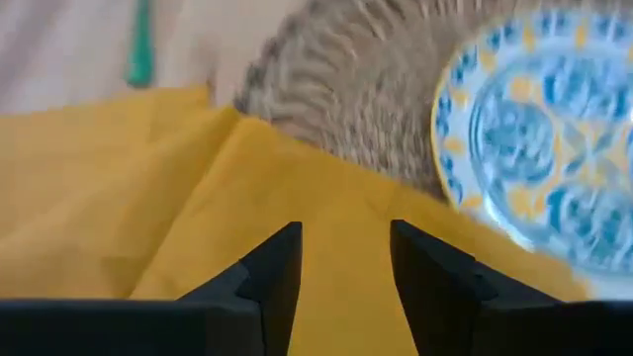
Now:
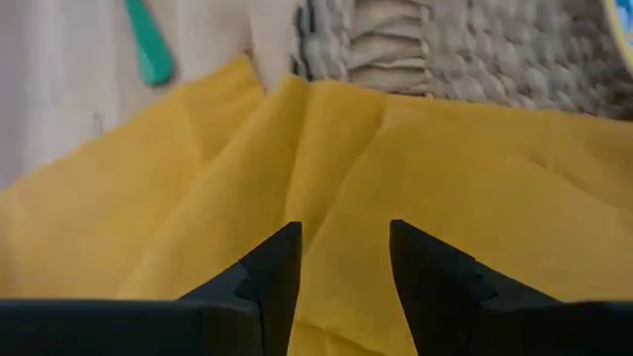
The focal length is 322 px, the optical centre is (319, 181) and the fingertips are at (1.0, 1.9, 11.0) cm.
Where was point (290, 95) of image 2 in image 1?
[223, 119]
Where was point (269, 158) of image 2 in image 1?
[193, 159]
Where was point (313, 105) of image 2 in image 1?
[237, 131]
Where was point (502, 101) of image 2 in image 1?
[367, 166]
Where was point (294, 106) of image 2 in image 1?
[223, 127]
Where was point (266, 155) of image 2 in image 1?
[192, 156]
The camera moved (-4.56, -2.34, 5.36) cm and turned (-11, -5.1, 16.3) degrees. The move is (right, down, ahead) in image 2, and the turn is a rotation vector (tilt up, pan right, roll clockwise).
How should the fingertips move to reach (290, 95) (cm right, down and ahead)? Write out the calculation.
Same point in image 1: (223, 119)
Lens distortion: small
With the camera's turn undone = (223, 119) rotated by (11, 5.1, -16.3) degrees = (227, 82)
Disparity in x = 227 - 290 = -63 px
Pixels from centre = 227 - 319 = -92 px
Depth = (focal length * move right - pixels from centre * move ahead) / disparity = (322 * (-4.56) - (-92) * 5.36) / (-63) = (-1468.32 - (-493.12)) / (-63) = -975.2 / (-63) = 15.5 cm
Right of the camera = (x - centre x) * depth / focal length = (290 - 319) * 15.5 / 322 = -1.4 cm
Down from the camera = (y - centre y) * depth / focal length = (95 - 181) * 15.5 / 322 = -4.1 cm
From the fingertips = (right, down, depth) - fingertips = (-1.4, -4.1, 15.5) - (1.0, 1.9, 11.0) = (-2.4, -6.0, 4.5) cm
If I closed now, would that point be between the fingertips? no
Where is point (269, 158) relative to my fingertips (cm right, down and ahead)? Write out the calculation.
Same point in image 1: (193, 159)
Lens distortion: small
With the camera's turn undone = (193, 159) rotated by (11, 5.1, -16.3) degrees = (213, 130)
Disparity in x = 213 - 269 = -56 px
Pixels from centre = 213 - 319 = -106 px
Depth = (focal length * move right - pixels from centre * move ahead) / disparity = (322 * (-4.56) - (-106) * 5.36) / (-56) = (-1468.32 - (-568.16)) / (-56) = -900.16 / (-56) = 16.1 cm
Right of the camera = (x - centre x) * depth / focal length = (269 - 319) * 16.1 / 322 = -2.5 cm
Down from the camera = (y - centre y) * depth / focal length = (158 - 181) * 16.1 / 322 = -1.2 cm
From the fingertips = (right, down, depth) - fingertips = (-2.5, -1.2, 16.1) - (1.0, 1.9, 11.0) = (-3.5, -3.1, 5.1) cm
If I closed now, would that point be between the fingertips? no
